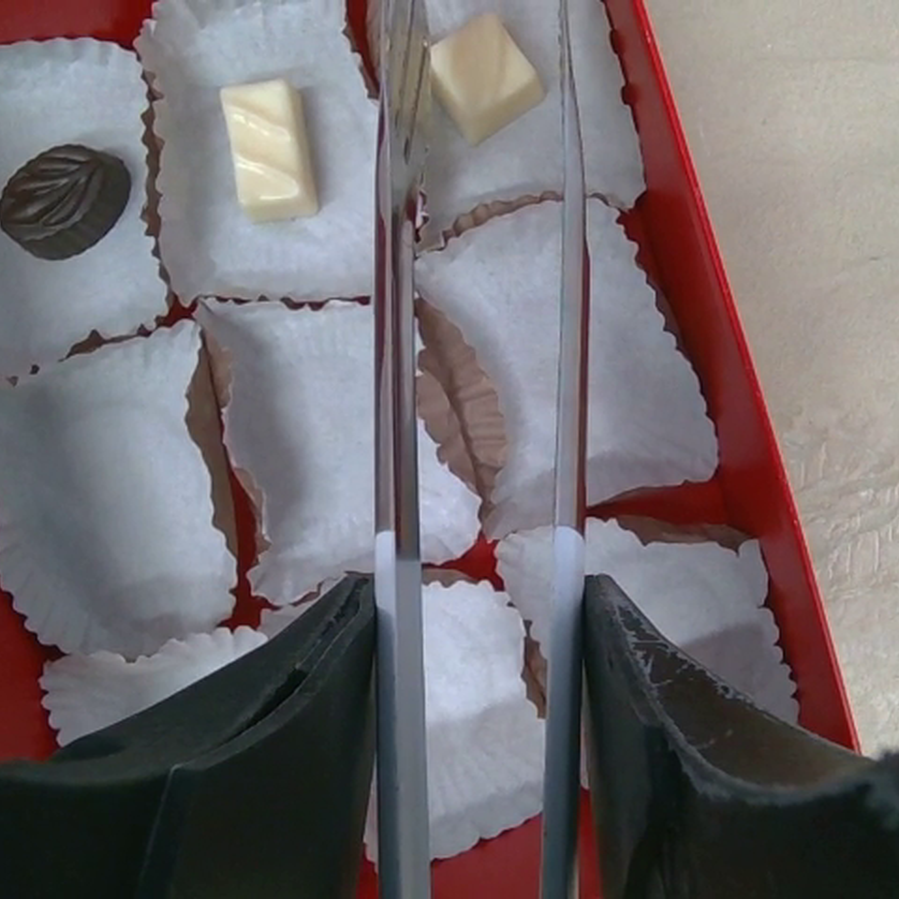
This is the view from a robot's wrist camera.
Fingertips: closer than 300 mm to the white square at (484, 75)? (Y/N) -> Y
how far forward along the gripper's pointing direction is the white bar at (272, 148) relative to the finger tips
Give it in millimetres. -> 126 mm
Is the gripper pointing at the red box at (733, 373) tightly enough, meaning within 40 mm? (Y/N) -> N
If we only count the gripper's forward direction, how far is the red box at (733, 373) from the fingertips? Give it in millimetres. -> 62 mm
Please report the left/right offset of the white bar at (272, 148) from the gripper. Give it in millimetres. -> left: 61 mm
